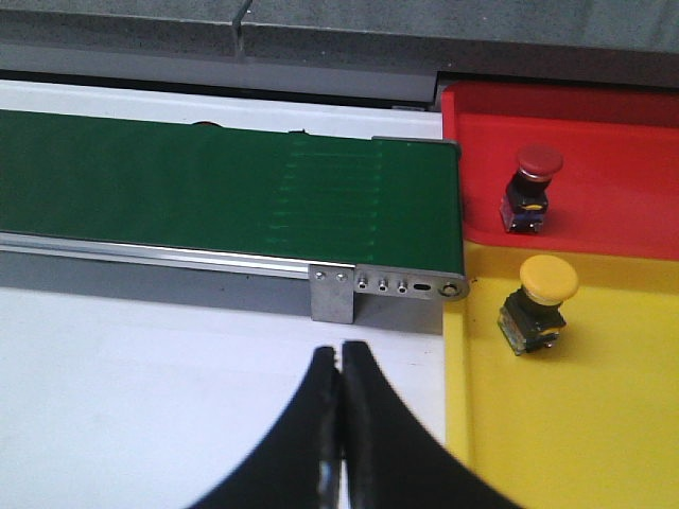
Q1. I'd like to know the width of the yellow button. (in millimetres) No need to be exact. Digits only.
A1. 35

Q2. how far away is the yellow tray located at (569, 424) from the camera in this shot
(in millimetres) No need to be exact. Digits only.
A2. 358

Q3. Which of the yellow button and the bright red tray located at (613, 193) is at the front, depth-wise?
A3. yellow button

